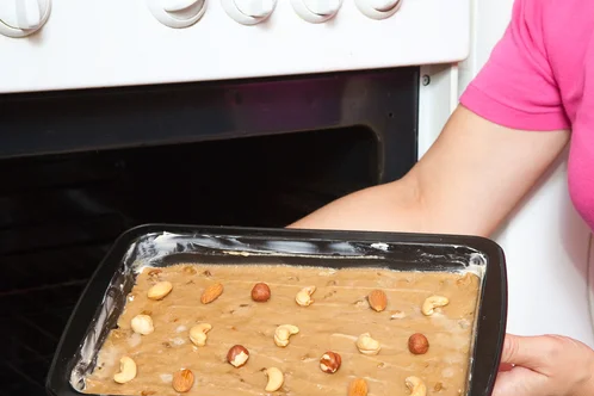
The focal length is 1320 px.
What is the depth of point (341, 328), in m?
1.055
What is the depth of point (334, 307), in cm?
107.4
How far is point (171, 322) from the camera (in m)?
1.066
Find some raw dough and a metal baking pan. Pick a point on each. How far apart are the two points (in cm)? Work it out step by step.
Raw dough: pixel (307, 344), depth ≈ 104.0 cm
Metal baking pan: pixel (283, 253), depth ≈ 112.0 cm
Difference in the image plane ≈ 7.4 cm
Depth difference = 112.0 - 104.0 = 8.0 cm
Total distance = √(difference in the image plane² + depth difference²) = √(7.4² + 8.0²) = 10.9 cm
